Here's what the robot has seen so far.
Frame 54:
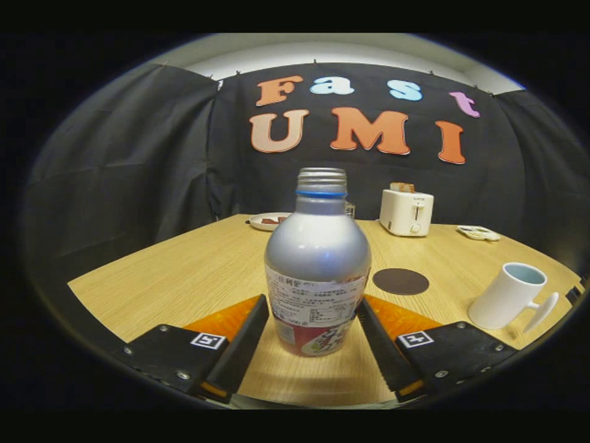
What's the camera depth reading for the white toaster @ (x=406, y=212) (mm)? 512 millimetres
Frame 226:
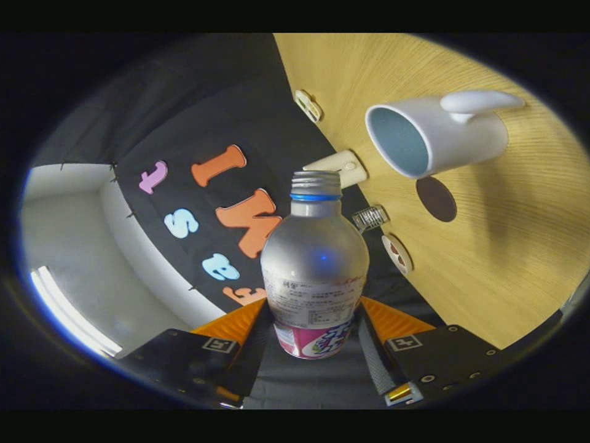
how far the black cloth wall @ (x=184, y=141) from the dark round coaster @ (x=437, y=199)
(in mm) 915 millimetres
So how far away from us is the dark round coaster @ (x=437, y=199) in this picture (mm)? 256 millimetres
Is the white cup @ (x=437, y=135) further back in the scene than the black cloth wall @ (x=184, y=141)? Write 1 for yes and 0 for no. 0
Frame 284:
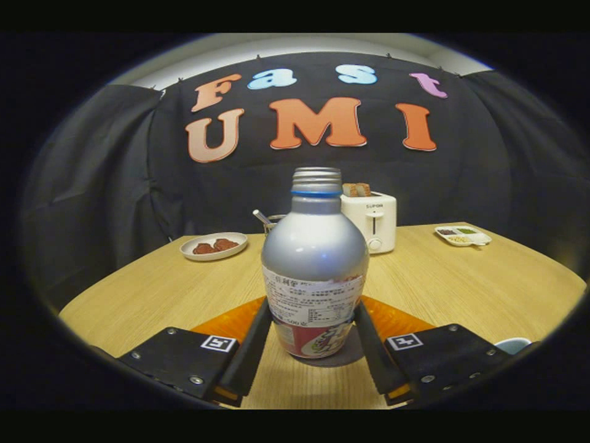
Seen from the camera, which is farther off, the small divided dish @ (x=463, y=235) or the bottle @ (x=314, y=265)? The small divided dish
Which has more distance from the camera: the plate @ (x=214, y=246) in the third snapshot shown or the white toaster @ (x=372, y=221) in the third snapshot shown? The plate
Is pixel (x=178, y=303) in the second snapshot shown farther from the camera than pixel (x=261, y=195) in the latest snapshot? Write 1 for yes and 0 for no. 1
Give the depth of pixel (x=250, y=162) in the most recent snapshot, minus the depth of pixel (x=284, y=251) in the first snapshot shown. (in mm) 631 millimetres
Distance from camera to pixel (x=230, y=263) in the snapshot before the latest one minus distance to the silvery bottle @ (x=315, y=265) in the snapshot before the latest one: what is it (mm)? 905 millimetres
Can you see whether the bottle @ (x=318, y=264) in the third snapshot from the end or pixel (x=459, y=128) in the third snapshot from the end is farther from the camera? Pixel (x=459, y=128) in the third snapshot from the end
